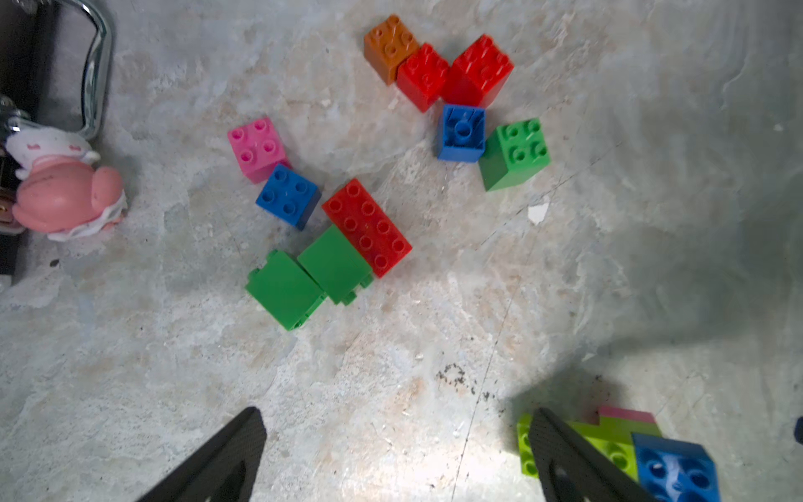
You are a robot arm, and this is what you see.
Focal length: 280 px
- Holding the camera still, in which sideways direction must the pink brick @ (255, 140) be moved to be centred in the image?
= right
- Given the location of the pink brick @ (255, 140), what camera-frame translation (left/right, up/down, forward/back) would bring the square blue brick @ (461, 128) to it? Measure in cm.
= 15.0 to the left, 1.4 down and 1.5 back
